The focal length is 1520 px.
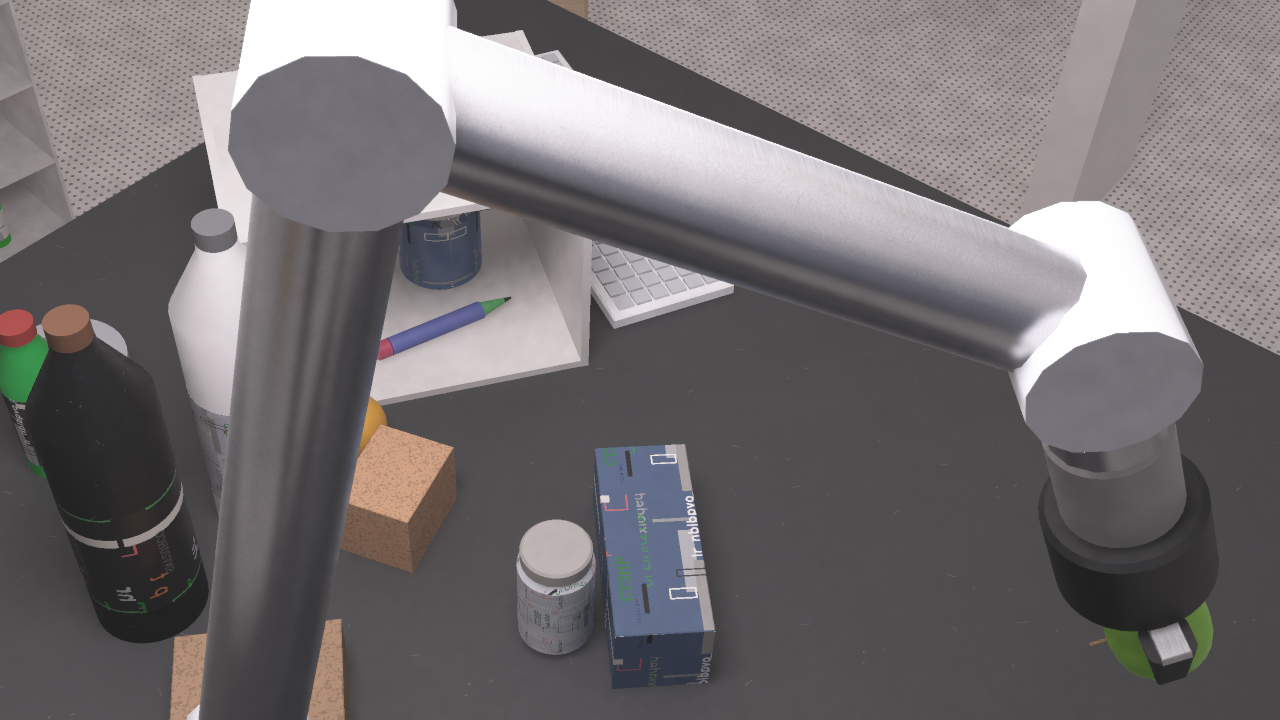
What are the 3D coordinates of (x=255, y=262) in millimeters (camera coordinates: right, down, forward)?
(-150, -38, 592)

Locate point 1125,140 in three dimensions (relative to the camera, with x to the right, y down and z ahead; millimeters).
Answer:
(913, -413, 2857)

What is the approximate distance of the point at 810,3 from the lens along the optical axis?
3375 mm

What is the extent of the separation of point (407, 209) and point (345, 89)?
55mm

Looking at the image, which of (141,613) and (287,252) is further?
(141,613)

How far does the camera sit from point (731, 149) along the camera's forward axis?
58.4 centimetres

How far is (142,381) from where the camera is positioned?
1.053 m

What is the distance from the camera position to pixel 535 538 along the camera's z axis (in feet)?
3.767

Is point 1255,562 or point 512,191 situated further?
point 1255,562

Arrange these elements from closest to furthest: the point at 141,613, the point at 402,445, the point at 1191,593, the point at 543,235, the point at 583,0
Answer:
the point at 1191,593 < the point at 141,613 < the point at 402,445 < the point at 543,235 < the point at 583,0

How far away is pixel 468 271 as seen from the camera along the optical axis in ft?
4.820

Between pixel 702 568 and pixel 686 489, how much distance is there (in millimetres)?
79

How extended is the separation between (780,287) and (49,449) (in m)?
0.630

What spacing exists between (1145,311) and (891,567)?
669 mm

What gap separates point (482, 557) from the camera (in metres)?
1.264

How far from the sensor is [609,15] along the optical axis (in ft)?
10.847

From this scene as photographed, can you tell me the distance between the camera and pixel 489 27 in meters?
1.808
